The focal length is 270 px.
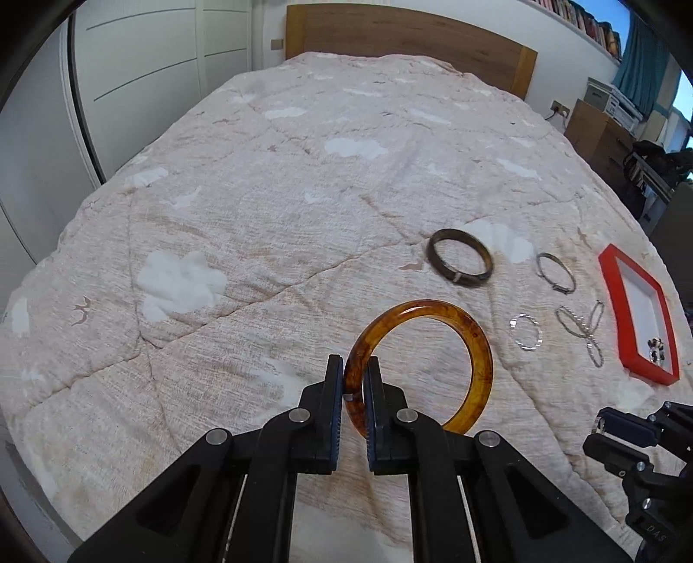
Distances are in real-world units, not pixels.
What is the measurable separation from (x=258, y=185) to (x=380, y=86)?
76.8cm

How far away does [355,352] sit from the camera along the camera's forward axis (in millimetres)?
112

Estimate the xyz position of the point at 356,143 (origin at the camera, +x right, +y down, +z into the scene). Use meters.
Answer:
(0.008, -0.254, 0.396)

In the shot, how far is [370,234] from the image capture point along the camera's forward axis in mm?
261

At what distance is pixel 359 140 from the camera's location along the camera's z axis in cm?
40.5

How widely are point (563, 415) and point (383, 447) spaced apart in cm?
22.7

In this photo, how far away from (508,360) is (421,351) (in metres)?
0.086

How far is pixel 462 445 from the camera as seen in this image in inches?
2.64

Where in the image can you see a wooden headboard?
[412, 39]

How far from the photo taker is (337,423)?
79 mm

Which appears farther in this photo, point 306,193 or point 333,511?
point 306,193

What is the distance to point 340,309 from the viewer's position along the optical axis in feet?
0.707

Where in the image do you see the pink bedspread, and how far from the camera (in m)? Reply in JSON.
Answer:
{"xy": [259, 208], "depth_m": 0.270}

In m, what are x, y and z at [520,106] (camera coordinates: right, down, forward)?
(0.835, -0.935, 0.872)

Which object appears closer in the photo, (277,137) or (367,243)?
(367,243)

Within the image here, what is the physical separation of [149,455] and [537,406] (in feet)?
1.059

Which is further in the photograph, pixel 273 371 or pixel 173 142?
pixel 173 142

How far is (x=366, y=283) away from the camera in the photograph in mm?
229

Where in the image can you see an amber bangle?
(476, 346)

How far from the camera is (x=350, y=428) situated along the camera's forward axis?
0.556ft
